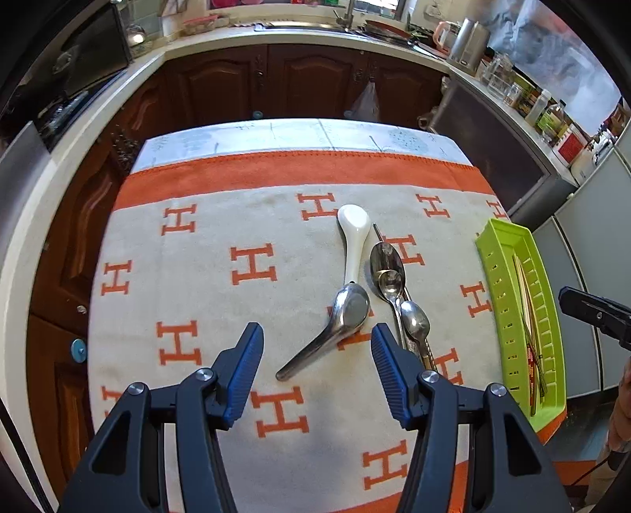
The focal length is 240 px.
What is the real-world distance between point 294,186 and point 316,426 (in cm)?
27.7

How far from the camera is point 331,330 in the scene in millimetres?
203

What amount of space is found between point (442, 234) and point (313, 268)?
7.48 inches

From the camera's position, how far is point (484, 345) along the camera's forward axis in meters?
0.236

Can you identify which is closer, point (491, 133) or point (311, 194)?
point (311, 194)

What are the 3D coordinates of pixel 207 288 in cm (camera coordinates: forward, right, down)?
(23.1, -10.9, 2.1)

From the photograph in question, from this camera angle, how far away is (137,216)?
25.7 centimetres

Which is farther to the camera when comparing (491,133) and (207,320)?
(491,133)

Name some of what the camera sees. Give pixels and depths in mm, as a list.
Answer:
- white ceramic spoon (352, 236): 261 mm
- green tray (517, 316): 212 mm
- steel soup spoon (335, 328): 203 mm

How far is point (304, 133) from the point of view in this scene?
0.371m

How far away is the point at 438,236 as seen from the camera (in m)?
0.298

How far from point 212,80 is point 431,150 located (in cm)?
74.0

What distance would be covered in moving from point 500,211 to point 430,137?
22.2 cm

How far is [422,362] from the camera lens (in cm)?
21.8

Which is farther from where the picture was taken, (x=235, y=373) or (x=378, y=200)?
(x=378, y=200)

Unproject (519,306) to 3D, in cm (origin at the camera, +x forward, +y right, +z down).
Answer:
(26.4, 31.0, 5.8)

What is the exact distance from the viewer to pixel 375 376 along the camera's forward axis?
212mm

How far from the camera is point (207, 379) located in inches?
2.93
